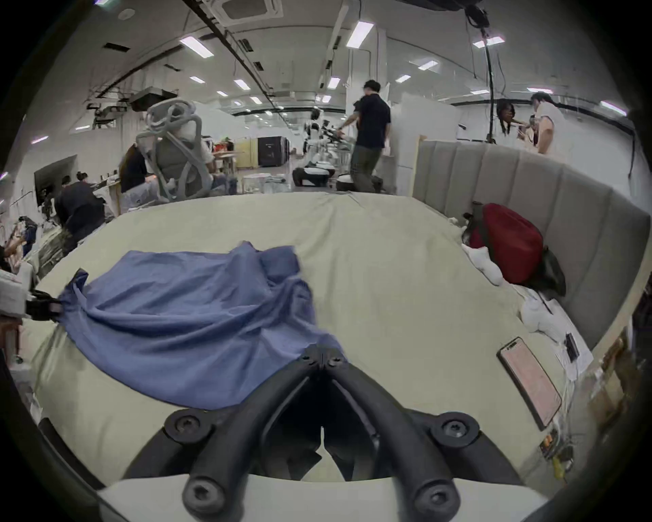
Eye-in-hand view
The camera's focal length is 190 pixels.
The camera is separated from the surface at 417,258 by 424 millimetres.
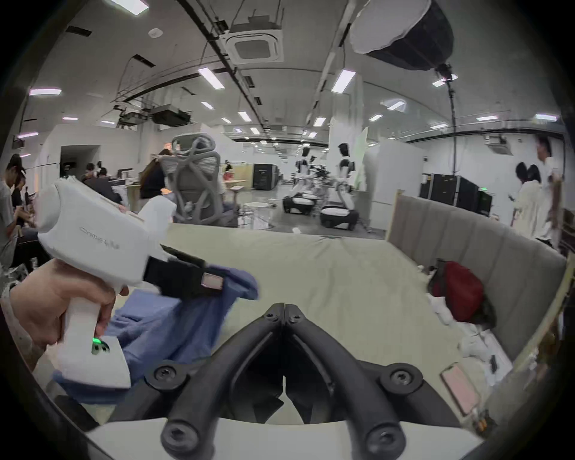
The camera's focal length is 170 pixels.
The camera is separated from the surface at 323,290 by 553 millimetres.
